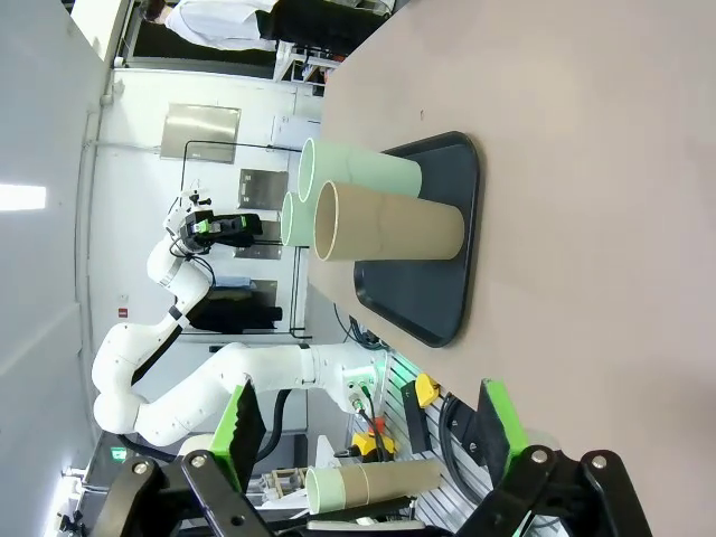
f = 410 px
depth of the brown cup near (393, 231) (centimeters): 41.3
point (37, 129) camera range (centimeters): 212.2
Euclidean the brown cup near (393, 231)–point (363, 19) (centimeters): 228.1
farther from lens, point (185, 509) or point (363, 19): point (363, 19)
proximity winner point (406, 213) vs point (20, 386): point (406, 213)
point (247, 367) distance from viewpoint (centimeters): 86.8
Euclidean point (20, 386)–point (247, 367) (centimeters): 248.9
